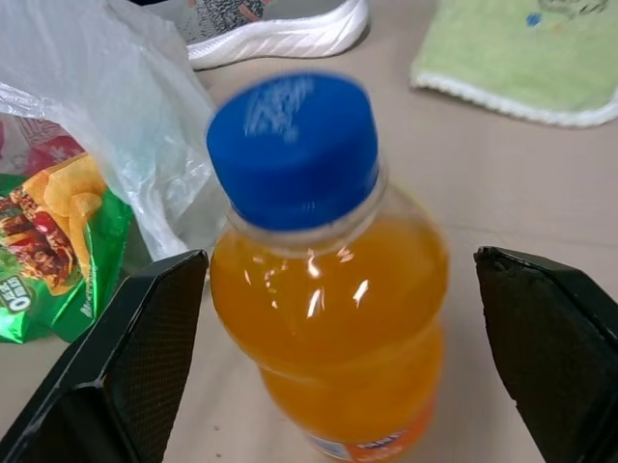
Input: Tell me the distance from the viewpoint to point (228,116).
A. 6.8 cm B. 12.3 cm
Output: A
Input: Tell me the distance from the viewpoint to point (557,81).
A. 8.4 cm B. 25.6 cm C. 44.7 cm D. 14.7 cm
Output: B
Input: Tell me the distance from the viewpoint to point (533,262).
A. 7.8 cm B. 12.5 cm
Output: A
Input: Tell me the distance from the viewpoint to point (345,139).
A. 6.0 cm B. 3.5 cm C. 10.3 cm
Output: A
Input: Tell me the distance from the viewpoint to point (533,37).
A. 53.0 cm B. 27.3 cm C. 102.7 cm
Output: B
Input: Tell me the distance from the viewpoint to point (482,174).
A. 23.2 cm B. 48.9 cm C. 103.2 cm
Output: A
